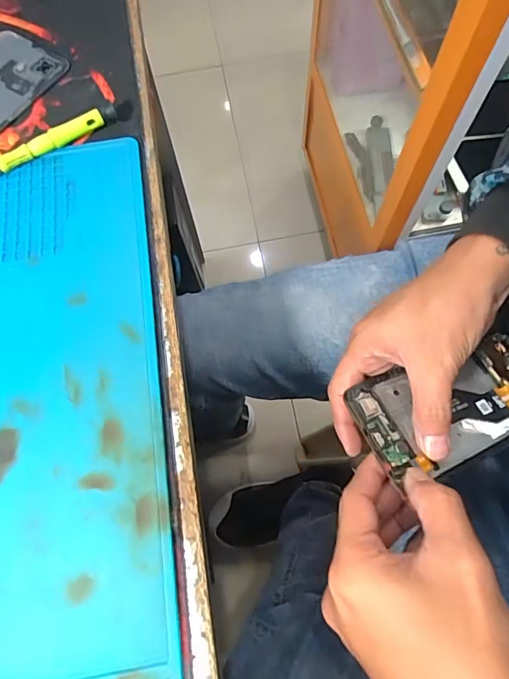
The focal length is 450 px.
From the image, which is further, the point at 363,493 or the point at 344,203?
the point at 344,203

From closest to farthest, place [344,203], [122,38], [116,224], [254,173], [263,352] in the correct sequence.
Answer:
1. [116,224]
2. [122,38]
3. [263,352]
4. [344,203]
5. [254,173]

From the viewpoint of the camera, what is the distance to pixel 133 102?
0.323m

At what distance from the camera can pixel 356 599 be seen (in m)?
0.213

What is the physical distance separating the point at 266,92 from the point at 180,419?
1.472m

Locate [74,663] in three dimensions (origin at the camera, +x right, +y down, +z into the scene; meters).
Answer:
(-0.081, 0.145, 0.217)

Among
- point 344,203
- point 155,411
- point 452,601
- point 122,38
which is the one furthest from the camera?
point 344,203

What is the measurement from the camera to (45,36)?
0.340 meters

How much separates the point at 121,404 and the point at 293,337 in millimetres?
217

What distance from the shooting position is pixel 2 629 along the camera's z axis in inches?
8.73

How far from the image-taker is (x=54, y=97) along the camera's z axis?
12.82 inches

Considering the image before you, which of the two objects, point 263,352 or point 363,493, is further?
point 263,352

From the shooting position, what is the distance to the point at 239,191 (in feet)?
4.061

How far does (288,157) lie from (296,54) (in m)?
0.535

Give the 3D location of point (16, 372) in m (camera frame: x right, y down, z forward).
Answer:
(-0.134, 0.018, 0.260)

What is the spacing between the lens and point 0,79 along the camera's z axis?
1.076ft

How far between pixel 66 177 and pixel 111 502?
21.0 cm

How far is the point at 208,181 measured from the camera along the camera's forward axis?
1197 mm

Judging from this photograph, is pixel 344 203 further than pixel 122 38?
Yes

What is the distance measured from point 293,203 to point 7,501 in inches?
37.93

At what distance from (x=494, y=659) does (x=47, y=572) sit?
0.200 m

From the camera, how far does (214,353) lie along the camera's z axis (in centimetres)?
44.0

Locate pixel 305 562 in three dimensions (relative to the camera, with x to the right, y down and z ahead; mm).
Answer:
(63, 274, 582)
